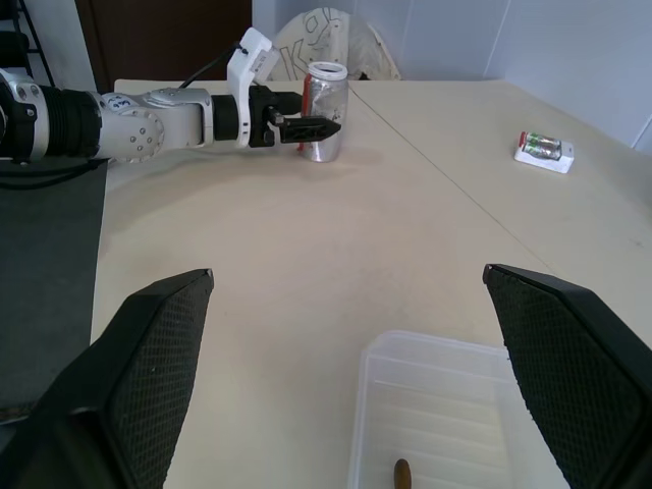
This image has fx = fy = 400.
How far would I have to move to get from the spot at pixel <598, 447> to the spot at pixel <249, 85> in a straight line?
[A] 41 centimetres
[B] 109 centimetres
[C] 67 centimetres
A
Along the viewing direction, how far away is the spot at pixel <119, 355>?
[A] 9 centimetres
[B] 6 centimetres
B
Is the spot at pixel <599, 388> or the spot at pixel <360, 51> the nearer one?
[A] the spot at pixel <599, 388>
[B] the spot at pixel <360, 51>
A
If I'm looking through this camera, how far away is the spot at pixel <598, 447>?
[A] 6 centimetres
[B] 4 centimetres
A
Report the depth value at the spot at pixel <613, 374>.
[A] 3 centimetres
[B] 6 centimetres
B
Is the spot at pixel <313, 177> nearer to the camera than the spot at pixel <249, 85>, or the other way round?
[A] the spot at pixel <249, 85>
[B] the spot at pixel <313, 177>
A
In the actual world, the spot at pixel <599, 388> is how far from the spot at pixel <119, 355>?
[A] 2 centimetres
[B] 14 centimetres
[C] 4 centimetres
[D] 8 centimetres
D
